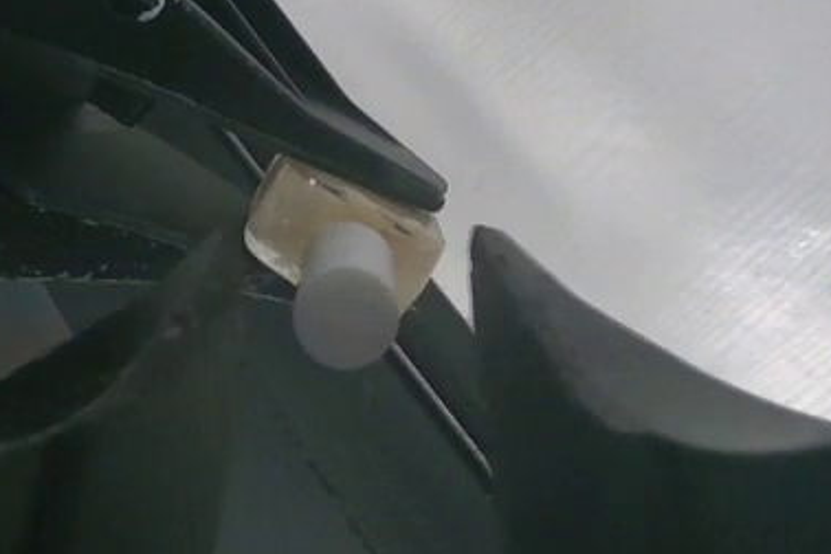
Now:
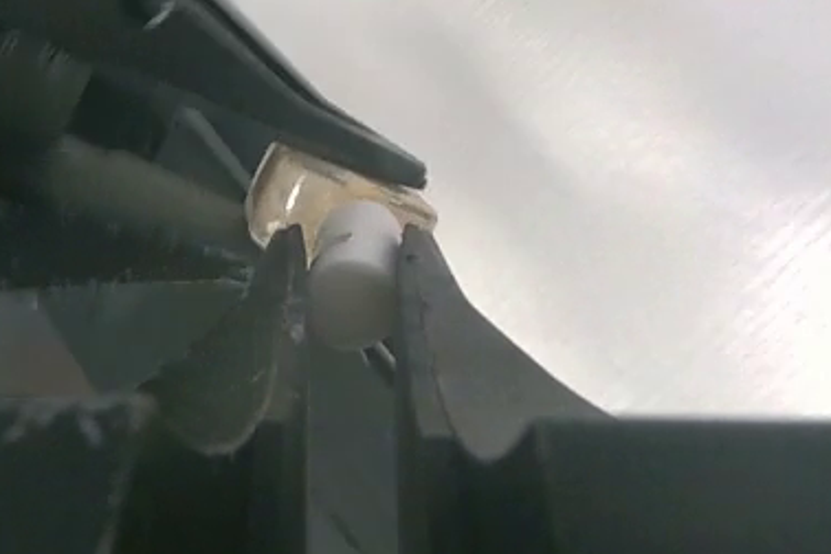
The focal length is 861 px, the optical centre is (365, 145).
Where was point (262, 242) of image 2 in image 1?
moved
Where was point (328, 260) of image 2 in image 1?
moved
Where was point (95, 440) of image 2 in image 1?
on the gripper
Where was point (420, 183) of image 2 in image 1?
moved
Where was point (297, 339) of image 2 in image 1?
on the gripper
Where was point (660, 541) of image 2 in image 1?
on the gripper
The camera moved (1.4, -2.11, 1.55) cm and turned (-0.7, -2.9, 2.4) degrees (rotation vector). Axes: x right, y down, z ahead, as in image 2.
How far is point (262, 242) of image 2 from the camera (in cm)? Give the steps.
In image 1: it moved, so can't triangulate
Estimated depth ≈ 17.0 cm
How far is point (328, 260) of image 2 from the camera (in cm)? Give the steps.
In image 1: it moved, so can't triangulate
Estimated depth ≈ 13.0 cm
